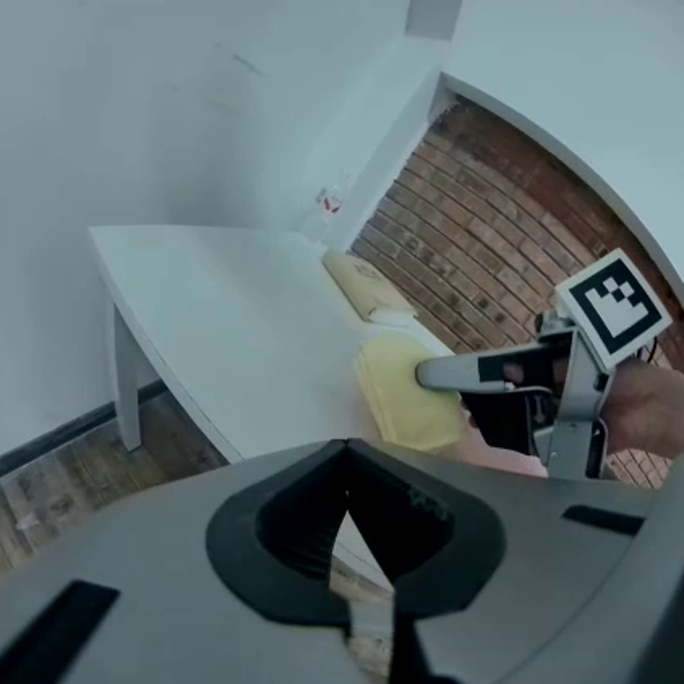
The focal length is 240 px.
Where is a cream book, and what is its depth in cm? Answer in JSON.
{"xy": [368, 290], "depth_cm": 51.3}
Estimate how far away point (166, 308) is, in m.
0.24
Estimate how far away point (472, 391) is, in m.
0.17
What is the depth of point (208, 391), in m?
0.21
